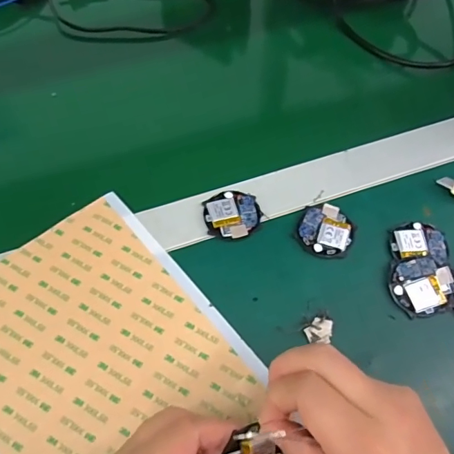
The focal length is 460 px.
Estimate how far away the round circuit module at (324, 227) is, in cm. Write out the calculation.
Edges: (296, 230), (353, 230)
Physical size: about 4.4 cm
Size in the image = 353 - 296 = 57 px
Depth = focal length * physical size / size in the image = 460 * 4.4 / 57 = 35.5 cm
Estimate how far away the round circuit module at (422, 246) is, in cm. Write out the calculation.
Edges: (388, 239), (448, 246)
Physical size: about 4.5 cm
Size in the image = sqrt((448 - 388)^2 + (246 - 239)^2) = 60 px
Depth = focal length * physical size / size in the image = 460 * 4.5 / 60 = 34.5 cm
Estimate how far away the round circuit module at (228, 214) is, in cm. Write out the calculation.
Edges: (202, 214), (262, 214)
Physical size: about 4.7 cm
Size in the image = 262 - 202 = 60 px
Depth = focal length * physical size / size in the image = 460 * 4.7 / 60 = 36.0 cm
